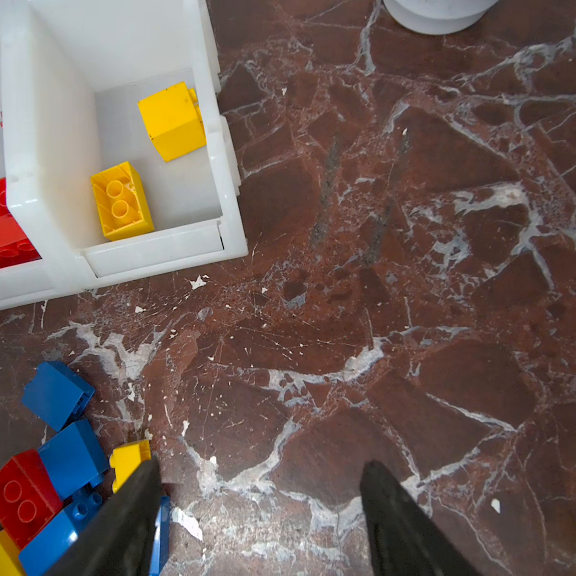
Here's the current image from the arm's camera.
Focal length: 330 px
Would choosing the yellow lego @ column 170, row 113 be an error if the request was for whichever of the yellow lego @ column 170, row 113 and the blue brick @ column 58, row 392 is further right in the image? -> no
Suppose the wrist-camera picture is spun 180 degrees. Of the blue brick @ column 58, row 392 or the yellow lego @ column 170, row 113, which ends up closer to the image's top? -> the blue brick
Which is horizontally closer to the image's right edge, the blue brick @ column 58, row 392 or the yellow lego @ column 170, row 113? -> the yellow lego
